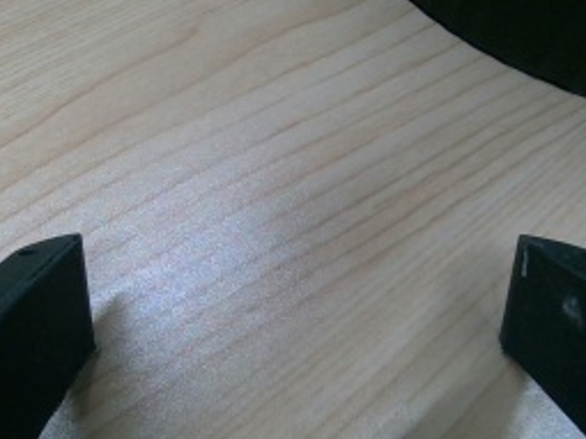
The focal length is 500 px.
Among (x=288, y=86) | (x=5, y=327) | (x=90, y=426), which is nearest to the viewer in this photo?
(x=5, y=327)

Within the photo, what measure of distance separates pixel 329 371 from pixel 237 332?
0.020 metres

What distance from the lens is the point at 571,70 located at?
0.433 feet

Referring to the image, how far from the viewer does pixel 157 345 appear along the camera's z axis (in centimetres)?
9.7

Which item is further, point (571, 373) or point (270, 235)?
point (270, 235)

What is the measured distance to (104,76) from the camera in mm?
130

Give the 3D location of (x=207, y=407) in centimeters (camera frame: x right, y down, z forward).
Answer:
(-1.6, 3.6, 9.2)

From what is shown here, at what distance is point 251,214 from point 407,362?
0.045 metres

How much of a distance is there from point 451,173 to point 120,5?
0.104 metres

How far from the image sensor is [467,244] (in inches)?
4.50

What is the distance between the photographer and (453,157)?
126mm

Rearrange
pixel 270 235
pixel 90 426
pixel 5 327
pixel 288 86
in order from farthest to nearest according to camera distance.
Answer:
pixel 288 86
pixel 270 235
pixel 90 426
pixel 5 327

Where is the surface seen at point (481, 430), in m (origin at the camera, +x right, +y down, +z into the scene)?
(0.035, 0.040, 0.095)

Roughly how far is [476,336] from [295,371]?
0.124ft

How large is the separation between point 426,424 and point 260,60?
9.8 cm

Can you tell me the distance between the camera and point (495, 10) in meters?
0.131

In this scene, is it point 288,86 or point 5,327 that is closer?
point 5,327

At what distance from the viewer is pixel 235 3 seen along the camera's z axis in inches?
5.80

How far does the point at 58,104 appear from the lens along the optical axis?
125mm

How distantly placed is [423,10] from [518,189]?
2.45 inches

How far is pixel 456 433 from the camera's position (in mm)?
94

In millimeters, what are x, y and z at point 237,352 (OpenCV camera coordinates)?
(-11, 27, 98)

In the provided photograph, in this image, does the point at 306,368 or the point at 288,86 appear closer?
the point at 306,368
